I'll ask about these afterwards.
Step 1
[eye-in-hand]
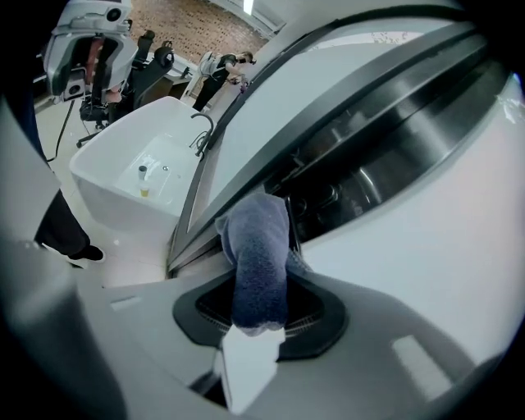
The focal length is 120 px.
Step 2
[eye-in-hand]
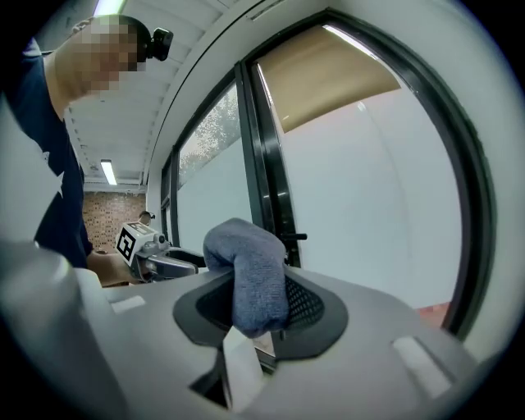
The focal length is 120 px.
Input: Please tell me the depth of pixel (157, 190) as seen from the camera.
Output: 2.196 m.
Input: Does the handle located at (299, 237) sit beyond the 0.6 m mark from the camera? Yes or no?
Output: No.
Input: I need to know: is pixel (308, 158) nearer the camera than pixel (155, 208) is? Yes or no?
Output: Yes.
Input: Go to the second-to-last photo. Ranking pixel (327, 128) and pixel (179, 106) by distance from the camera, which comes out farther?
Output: Pixel (179, 106).
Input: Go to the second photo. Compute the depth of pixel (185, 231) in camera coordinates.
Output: 1.377 m.
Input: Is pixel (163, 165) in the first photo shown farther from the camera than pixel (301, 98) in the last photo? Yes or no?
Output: Yes.
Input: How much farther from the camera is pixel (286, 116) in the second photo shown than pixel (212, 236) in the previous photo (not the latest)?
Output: 0.213 m.
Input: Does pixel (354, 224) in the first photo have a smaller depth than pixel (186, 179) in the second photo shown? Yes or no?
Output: Yes.
